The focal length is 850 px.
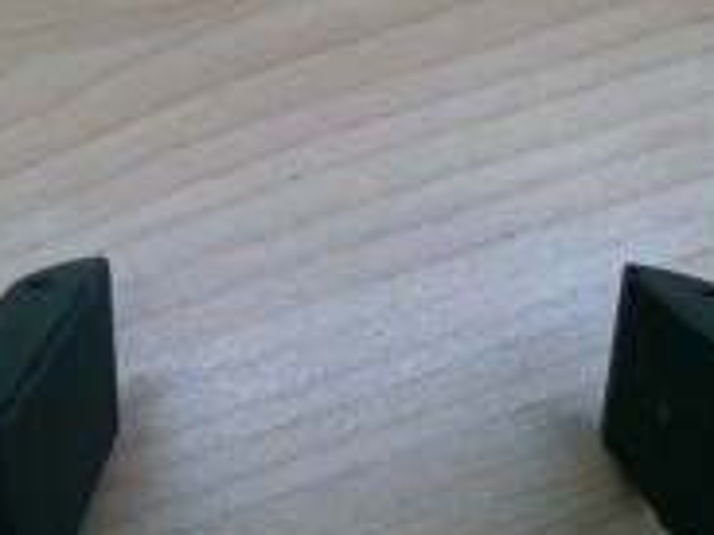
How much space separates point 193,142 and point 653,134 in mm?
72

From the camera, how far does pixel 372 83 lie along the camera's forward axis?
13.8 cm

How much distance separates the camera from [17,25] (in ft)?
0.456

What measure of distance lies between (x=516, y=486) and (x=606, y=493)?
1.1 cm

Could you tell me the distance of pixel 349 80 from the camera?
13.9cm

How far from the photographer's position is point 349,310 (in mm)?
119

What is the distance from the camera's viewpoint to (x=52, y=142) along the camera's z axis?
0.421ft

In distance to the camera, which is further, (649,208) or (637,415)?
(649,208)

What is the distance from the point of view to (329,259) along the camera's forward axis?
12.2cm

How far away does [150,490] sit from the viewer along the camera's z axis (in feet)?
0.343

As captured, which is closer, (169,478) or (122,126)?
(169,478)

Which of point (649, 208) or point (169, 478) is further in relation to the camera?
point (649, 208)

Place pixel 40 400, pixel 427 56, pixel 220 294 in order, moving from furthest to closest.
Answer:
pixel 427 56, pixel 220 294, pixel 40 400

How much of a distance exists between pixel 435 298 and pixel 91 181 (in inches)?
2.13

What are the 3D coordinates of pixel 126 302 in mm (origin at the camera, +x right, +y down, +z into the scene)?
(-32, 5, 117)

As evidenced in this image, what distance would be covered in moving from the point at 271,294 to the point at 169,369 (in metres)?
0.018

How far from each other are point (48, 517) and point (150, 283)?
5.1 cm

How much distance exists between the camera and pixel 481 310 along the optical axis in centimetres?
12.0

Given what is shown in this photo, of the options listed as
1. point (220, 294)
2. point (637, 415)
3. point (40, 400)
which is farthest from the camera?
point (220, 294)

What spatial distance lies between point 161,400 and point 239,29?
6.6cm

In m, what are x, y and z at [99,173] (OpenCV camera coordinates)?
(-0.039, -0.014, 0.126)

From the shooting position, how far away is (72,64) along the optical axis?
136 millimetres

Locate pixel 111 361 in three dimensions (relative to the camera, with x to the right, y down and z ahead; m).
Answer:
(-0.027, 0.010, 0.090)
